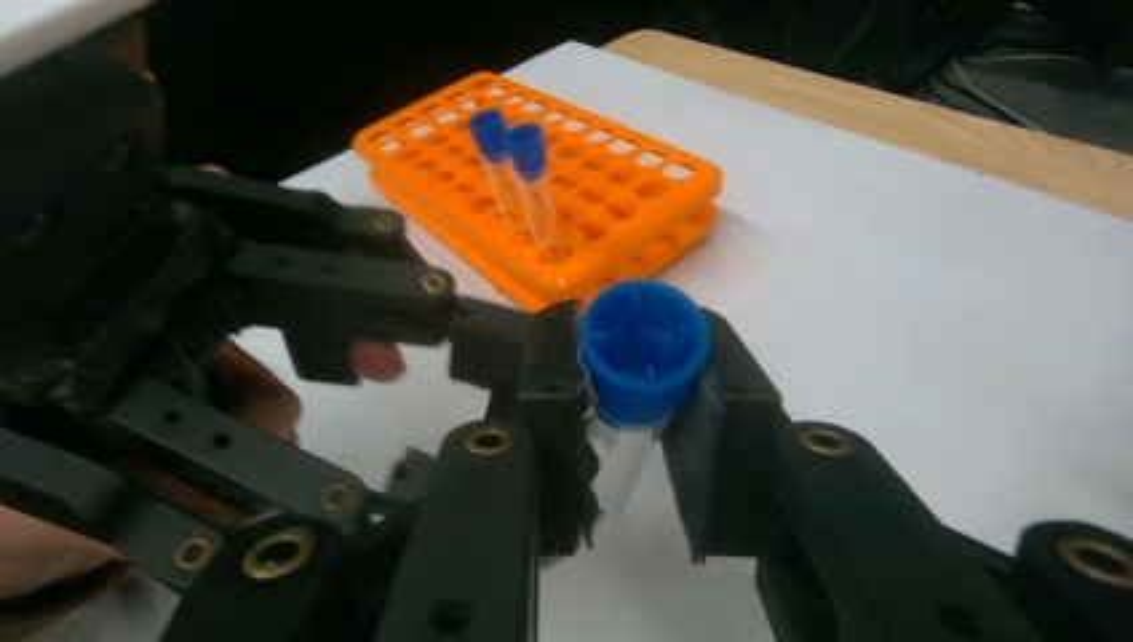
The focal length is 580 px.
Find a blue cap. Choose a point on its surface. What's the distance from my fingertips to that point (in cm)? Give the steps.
Where the fingertips would meet: pixel (611, 364), depth ≈ 11.2 cm
Blue cap: pixel (642, 341), depth ≈ 8.9 cm
Forward = object depth − fingertip depth = 8.9 − 11.2 = -2.3 cm
Right of the fingertips ≈ 0.3 cm
Down from the fingertips ≈ -0.5 cm
Total distance = √(forward² + right² + down²) = √((-2.3)² + 0.3² + (-0.5)²) = 2.4 cm
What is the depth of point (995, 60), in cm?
157.9
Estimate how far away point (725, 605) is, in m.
0.210
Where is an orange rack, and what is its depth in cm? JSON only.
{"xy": [634, 191], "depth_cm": 31.1}
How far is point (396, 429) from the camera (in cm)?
29.0
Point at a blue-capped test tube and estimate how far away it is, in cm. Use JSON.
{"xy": [525, 137], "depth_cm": 24.0}
